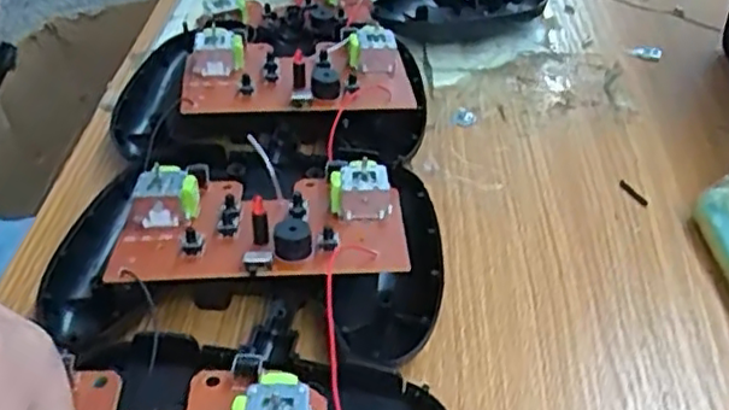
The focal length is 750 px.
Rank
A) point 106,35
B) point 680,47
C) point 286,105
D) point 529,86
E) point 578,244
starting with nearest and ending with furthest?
1. point 578,244
2. point 286,105
3. point 529,86
4. point 680,47
5. point 106,35

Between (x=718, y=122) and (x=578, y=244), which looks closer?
(x=578, y=244)

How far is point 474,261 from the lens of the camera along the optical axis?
0.268 m

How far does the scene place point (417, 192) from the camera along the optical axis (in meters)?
0.269

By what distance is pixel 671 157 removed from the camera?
1.019ft

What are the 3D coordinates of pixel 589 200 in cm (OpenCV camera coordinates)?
(8.8, -0.2, 29.0)

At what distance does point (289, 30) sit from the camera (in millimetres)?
361

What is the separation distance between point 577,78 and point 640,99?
31 millimetres

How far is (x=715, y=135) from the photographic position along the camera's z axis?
31.8 cm

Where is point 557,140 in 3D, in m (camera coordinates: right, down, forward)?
(0.083, -0.028, 0.322)

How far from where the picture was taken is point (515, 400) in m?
0.224

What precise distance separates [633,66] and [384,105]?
13.8cm

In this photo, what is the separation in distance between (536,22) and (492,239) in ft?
0.503

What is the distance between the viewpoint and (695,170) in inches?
11.80

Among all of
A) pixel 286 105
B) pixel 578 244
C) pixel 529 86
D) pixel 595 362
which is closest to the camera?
pixel 595 362

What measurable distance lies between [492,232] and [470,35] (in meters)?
0.131

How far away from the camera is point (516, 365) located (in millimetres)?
233

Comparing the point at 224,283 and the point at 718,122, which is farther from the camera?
the point at 718,122

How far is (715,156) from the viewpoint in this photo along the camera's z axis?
0.999 ft

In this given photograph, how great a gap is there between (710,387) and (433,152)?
0.452ft

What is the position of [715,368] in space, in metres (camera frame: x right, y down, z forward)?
(0.109, 0.051, 0.231)

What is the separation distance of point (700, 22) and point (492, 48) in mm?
124

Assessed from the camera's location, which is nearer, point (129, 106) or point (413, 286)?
point (413, 286)
